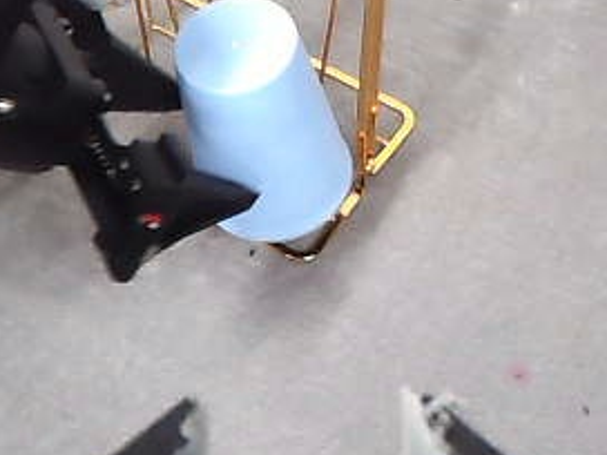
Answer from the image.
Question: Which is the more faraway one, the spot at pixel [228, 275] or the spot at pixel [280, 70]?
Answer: The spot at pixel [228, 275], I'd say.

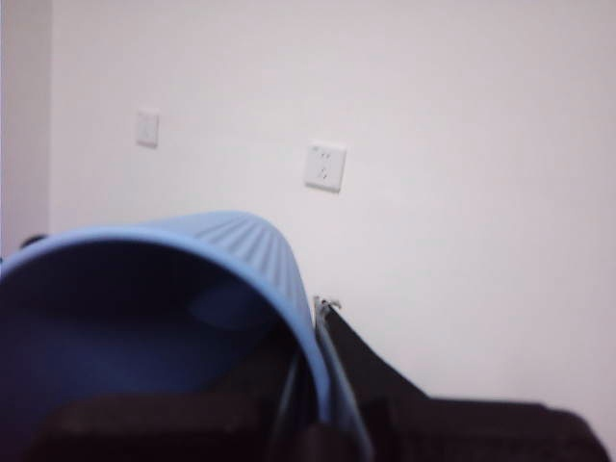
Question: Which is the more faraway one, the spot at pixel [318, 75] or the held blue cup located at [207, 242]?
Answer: The spot at pixel [318, 75], I'd say.

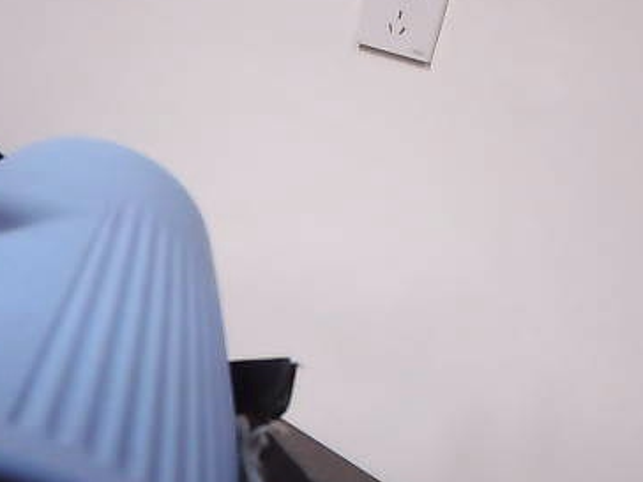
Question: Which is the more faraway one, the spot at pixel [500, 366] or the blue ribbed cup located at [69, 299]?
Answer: The spot at pixel [500, 366], I'd say.

